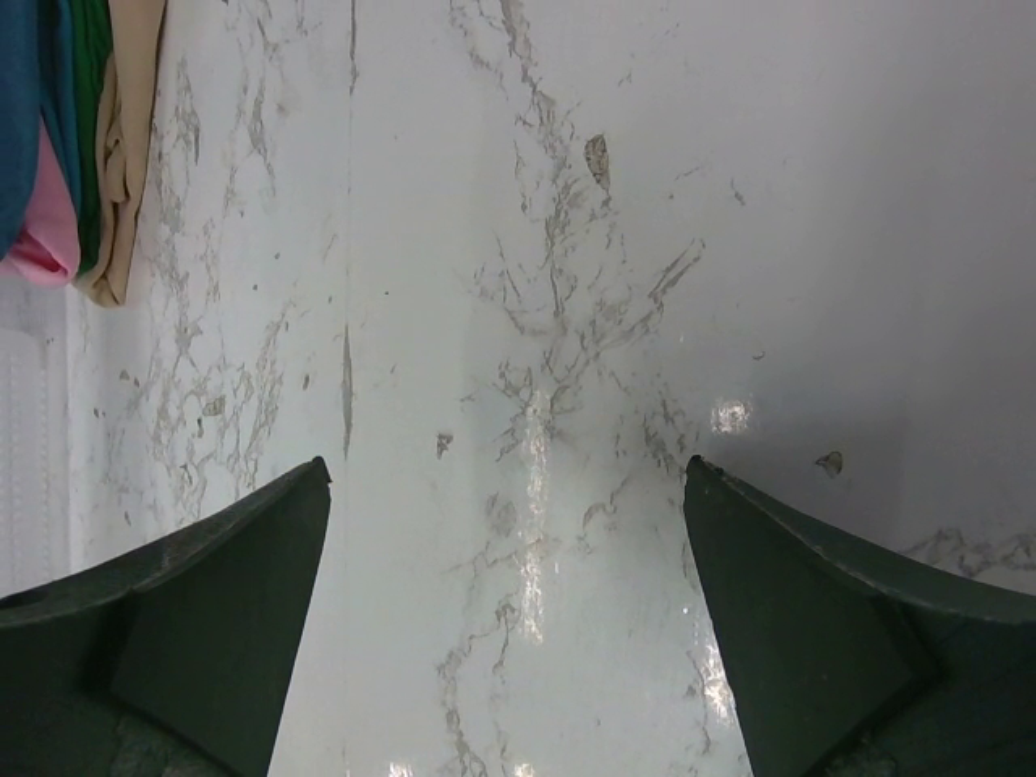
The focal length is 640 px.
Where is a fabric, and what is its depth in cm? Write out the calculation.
Location: (127, 96)
Edge pixels: (96, 149), (146, 155)
Size in pixels = √((146 - 96)² + (155 - 149)²) = 50 px
True size ≈ 2.8 cm
Distance = focal length · true size / size in pixels = 640 · 2.8 / 50 = 35.8 cm
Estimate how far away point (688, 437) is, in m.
0.154
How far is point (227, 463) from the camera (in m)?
0.311
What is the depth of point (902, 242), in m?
0.124
